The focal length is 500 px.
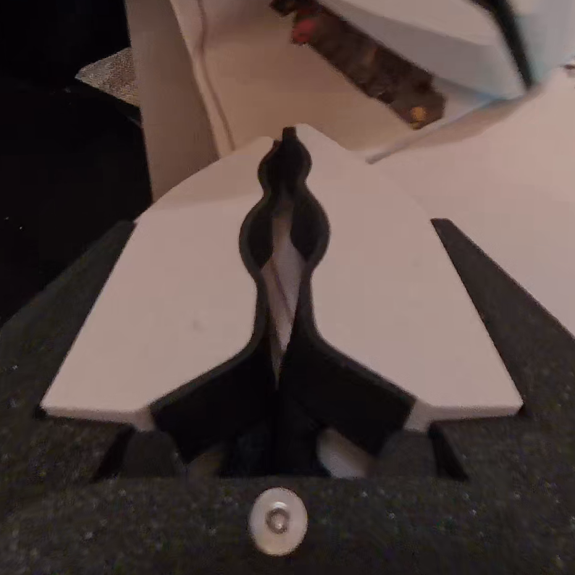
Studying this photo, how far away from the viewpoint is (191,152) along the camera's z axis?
166 millimetres

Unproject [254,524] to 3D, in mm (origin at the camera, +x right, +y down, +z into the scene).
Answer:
(-3, 23, 57)

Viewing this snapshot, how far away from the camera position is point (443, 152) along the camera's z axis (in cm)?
12.1

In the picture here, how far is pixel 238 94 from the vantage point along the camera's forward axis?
0.510 feet

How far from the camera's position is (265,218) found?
102 mm

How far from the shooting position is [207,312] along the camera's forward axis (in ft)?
0.262

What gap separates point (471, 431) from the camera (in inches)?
2.64

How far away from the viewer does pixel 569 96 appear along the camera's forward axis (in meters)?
0.107

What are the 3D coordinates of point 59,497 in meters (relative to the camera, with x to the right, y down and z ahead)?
(-0.024, 0.020, 0.058)

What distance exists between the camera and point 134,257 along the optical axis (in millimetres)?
88

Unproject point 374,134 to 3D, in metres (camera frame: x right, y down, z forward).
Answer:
(0.024, -0.043, 0.131)

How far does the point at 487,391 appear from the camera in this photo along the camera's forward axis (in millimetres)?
71
